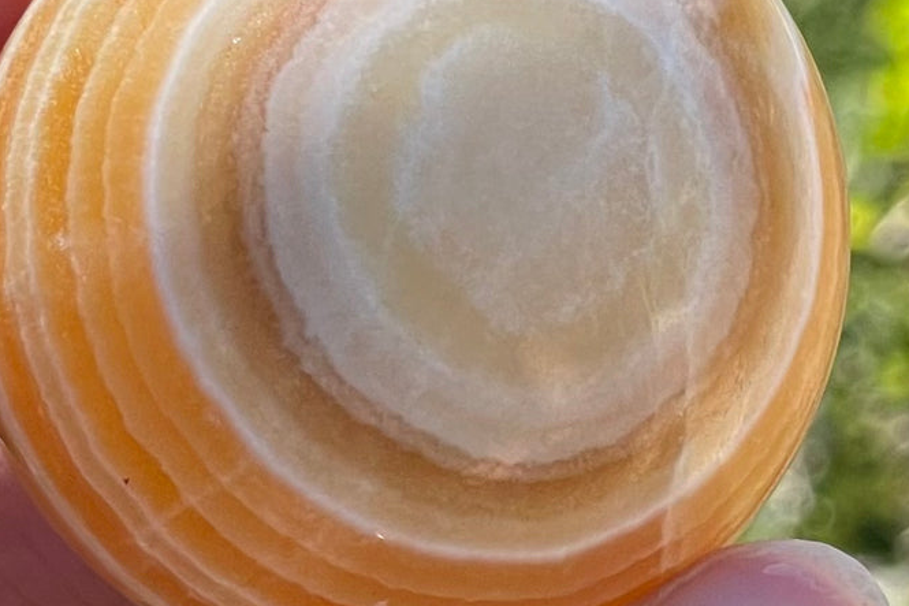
### How far from the camera would you say the orange calcite sphere near (398, 238) is? Answer in a sentence.
The camera is 14.3 centimetres from the orange calcite sphere near (398, 238).

